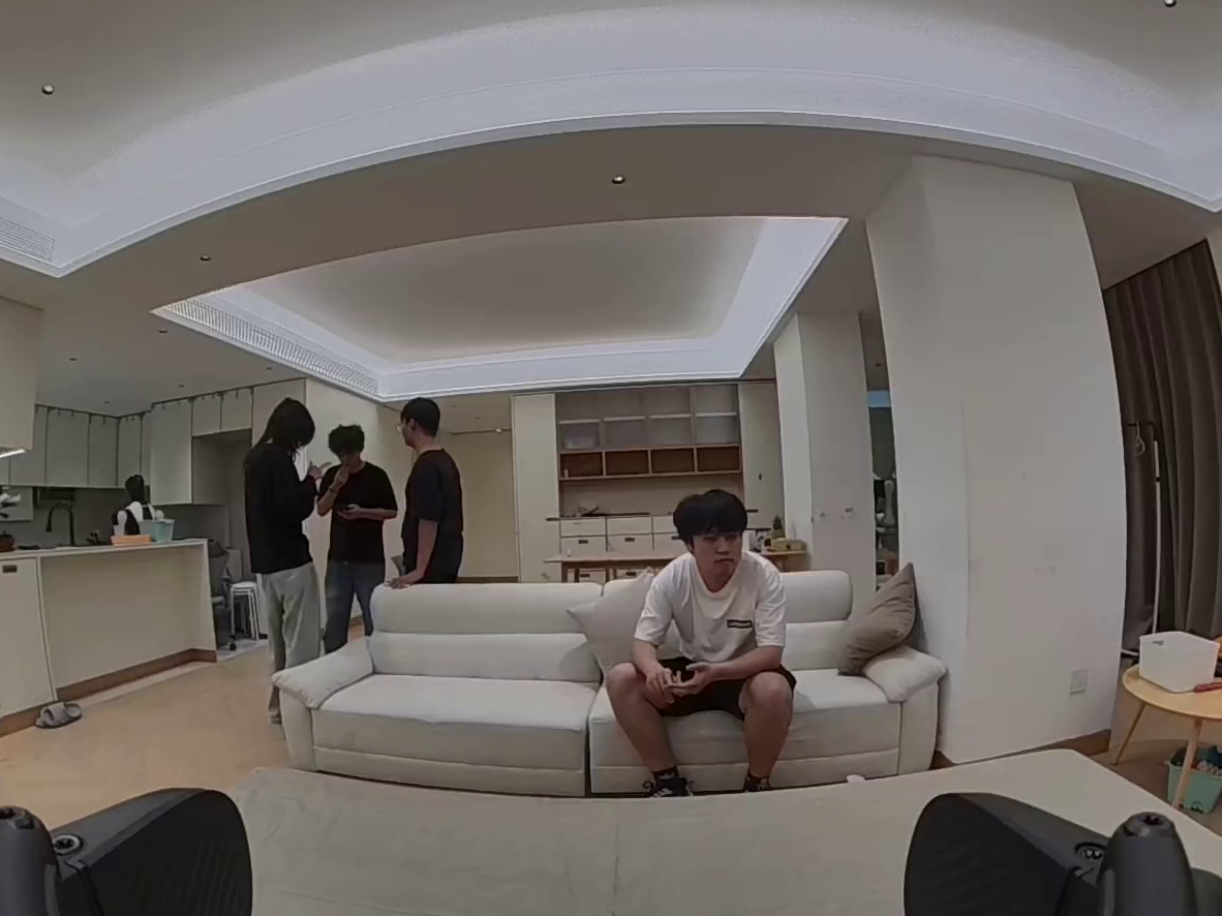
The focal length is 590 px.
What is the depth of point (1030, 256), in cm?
167.8
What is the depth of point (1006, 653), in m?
1.721
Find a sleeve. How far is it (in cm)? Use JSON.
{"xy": [771, 611], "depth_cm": 182.5}
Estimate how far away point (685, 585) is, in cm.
198.3
